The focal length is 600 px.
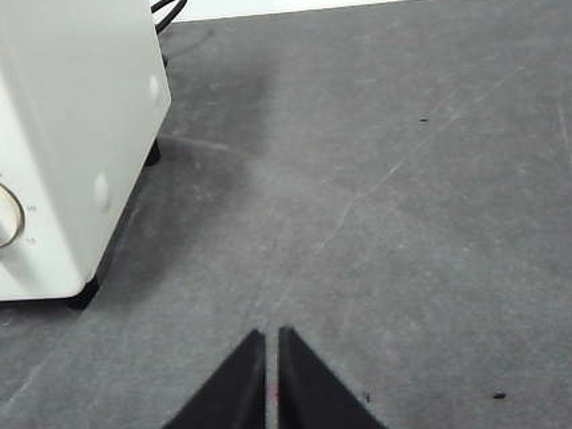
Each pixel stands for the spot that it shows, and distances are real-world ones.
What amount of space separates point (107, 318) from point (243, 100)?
10.01 inches

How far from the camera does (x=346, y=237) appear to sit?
1.109 feet

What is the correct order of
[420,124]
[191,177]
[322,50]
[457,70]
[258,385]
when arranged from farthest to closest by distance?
[322,50]
[457,70]
[420,124]
[191,177]
[258,385]

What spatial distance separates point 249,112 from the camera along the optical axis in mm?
482

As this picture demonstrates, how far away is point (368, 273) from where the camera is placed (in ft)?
1.023

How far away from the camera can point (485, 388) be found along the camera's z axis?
0.248 meters

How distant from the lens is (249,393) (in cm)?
9.3

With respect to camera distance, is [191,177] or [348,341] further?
[191,177]

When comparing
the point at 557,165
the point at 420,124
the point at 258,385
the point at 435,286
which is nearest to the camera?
the point at 258,385

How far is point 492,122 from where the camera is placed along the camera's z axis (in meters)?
0.428

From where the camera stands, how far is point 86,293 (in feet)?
1.026

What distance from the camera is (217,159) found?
425 millimetres

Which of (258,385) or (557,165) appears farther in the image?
(557,165)

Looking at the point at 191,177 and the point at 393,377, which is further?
the point at 191,177

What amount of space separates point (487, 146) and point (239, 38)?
32.3 cm

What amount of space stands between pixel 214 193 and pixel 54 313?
0.413 feet

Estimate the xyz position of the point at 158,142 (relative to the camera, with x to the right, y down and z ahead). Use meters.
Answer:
(-0.097, -0.055, 0.455)

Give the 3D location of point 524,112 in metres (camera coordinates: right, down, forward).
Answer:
(0.170, -0.073, 0.435)

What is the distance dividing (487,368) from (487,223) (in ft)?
0.337

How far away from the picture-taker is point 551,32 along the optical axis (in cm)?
55.3

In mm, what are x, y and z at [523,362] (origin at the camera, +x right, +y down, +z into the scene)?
(99, 62, 257)

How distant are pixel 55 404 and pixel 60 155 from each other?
0.108m

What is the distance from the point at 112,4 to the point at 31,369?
0.194m
